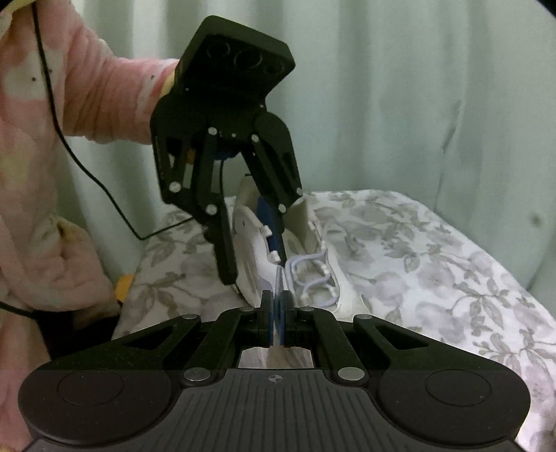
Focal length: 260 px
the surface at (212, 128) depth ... 7.1 inches
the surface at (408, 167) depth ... 20.2 inches
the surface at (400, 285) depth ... 11.2 inches
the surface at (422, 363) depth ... 2.1 inches
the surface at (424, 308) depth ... 9.7 inches
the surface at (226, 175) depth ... 22.4 inches
